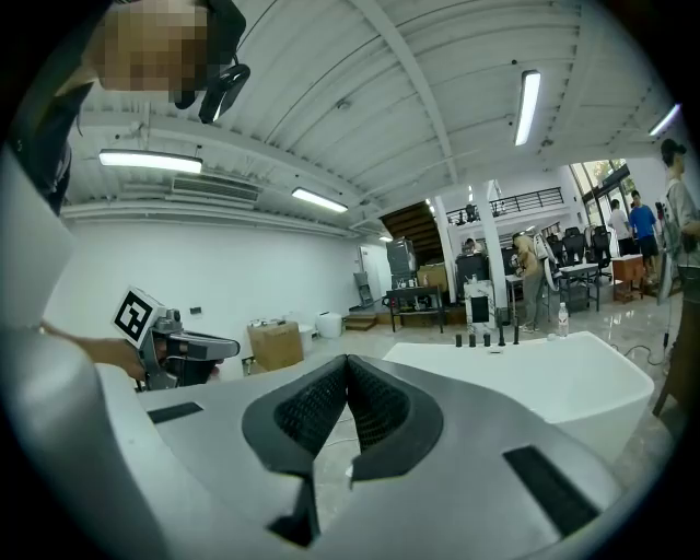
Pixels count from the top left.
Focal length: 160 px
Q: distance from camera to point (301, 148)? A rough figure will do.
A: about 6 feet
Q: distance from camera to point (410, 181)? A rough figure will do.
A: about 9 feet
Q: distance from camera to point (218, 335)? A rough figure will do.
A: about 7 feet
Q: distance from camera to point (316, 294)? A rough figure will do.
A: about 13 feet
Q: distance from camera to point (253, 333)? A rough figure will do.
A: about 8 feet
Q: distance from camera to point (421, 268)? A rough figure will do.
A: about 12 feet
